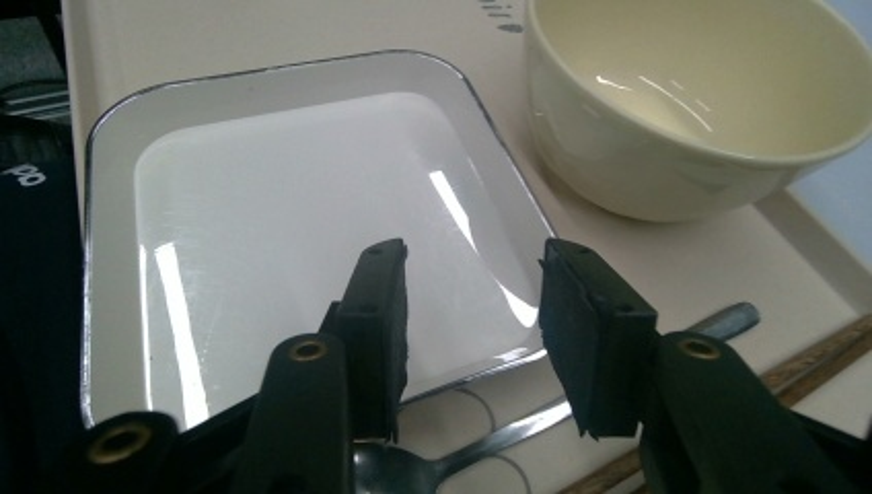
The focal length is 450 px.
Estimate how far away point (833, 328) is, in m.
0.172
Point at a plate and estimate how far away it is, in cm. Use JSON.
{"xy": [264, 169], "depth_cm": 18.8}
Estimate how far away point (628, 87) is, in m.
0.234
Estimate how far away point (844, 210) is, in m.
0.208
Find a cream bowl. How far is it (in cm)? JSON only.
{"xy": [700, 97], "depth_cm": 21.2}
